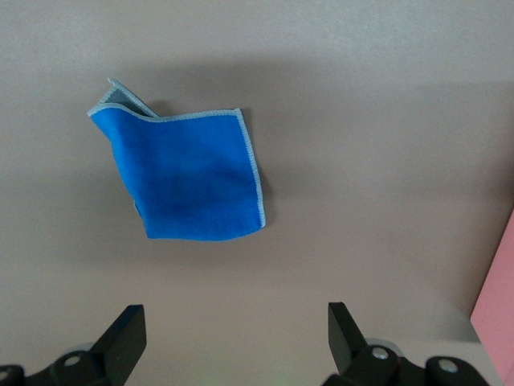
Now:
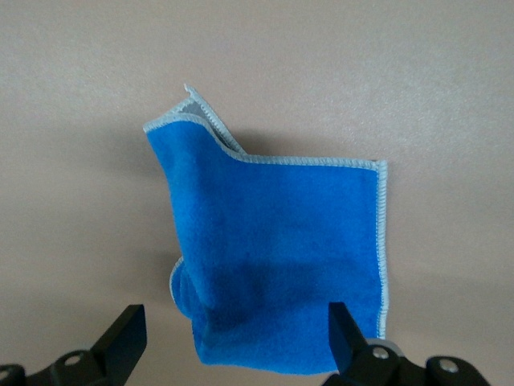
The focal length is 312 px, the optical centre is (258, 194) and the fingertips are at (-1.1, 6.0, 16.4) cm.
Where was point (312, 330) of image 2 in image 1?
[215, 216]
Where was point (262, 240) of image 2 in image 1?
[174, 169]
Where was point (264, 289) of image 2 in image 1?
[177, 196]
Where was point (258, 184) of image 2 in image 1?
[168, 135]
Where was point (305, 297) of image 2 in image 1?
[206, 198]
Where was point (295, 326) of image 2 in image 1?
[202, 214]
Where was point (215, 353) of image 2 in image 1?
[152, 231]
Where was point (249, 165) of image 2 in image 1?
[161, 124]
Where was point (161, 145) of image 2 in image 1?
[100, 124]
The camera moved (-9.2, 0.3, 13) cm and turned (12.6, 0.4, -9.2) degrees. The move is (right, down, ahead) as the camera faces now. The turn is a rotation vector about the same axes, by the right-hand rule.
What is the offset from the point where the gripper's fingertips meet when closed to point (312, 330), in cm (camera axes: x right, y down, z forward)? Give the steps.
Same point in image 1: (215, 216)
Lens distortion: small
Corrected for the turn = (215, 216) rotated by (-12.6, -0.4, 9.2) degrees = (202, 279)
Disparity in x = 202 - 312 = -110 px
Pixels from centre = 202 - 258 = -56 px
Depth = (focal length * move right - pixels from centre * move ahead) / disparity = (312 * (-9.2) - (-56) * 13) / (-110) = (-2870.4 - (-728)) / (-110) = -2142.4 / (-110) = 19.5 cm
Right of the camera = (x - centre x) * depth / focal length = (312 - 258) * 19.5 / 312 = 3.4 cm
Down from the camera = (y - centre y) * depth / focal length = (330 - 194) * 19.5 / 312 = 8.5 cm
From the fingertips = (right, down, depth) - fingertips = (3.4, 8.5, 19.5) - (-1.1, 6.0, 16.4) = (4.5, 2.5, 3.1) cm
Would the fingertips close on that exact spot? no
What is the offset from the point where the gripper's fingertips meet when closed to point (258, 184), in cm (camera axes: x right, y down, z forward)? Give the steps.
Same point in image 1: (168, 135)
Lens distortion: small
Corrected for the turn = (168, 135) rotated by (-12.6, -0.4, 9.2) degrees = (173, 190)
Disparity in x = 173 - 258 = -85 px
Pixels from centre = 173 - 258 = -85 px
Depth = (focal length * move right - pixels from centre * move ahead) / disparity = (312 * (-9.2) - (-85) * 13) / (-85) = (-2870.4 - (-1105)) / (-85) = -1765.4 / (-85) = 20.8 cm
Right of the camera = (x - centre x) * depth / focal length = (258 - 258) * 20.8 / 312 = 0.0 cm
Down from the camera = (y - centre y) * depth / focal length = (184 - 194) * 20.8 / 312 = -0.7 cm
From the fingertips = (right, down, depth) - fingertips = (0.0, -0.7, 20.8) - (-1.1, 6.0, 16.4) = (1.1, -6.7, 4.4) cm
Would the fingertips close on that exact spot? no
